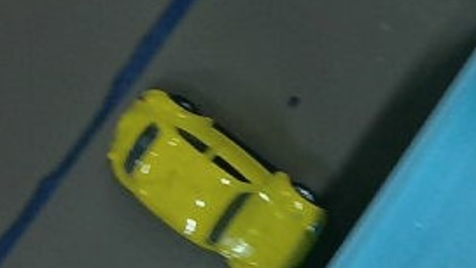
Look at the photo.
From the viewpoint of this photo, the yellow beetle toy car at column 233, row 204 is 35.8 centimetres away.
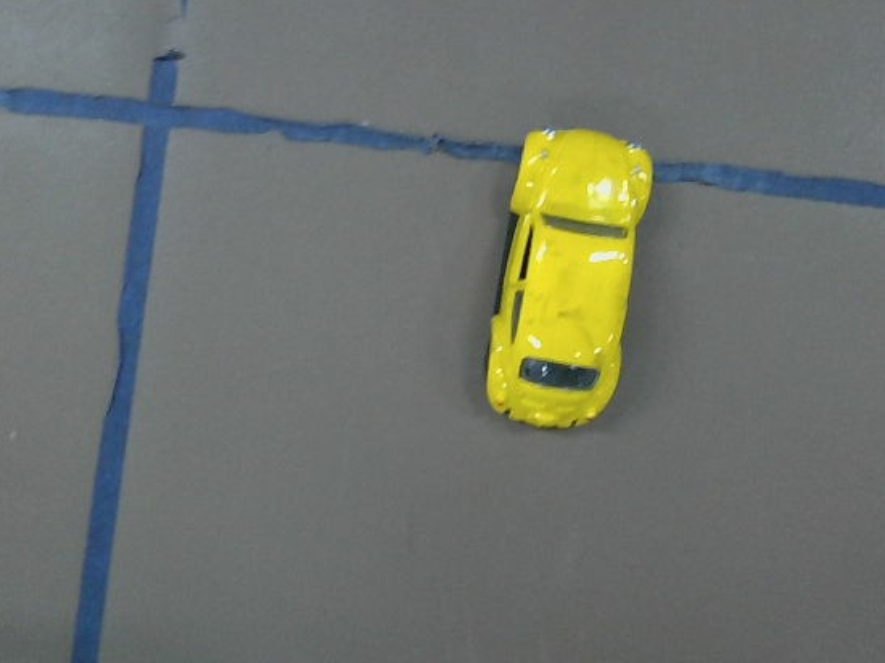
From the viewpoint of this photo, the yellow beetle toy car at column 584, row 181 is 26.0 centimetres away.
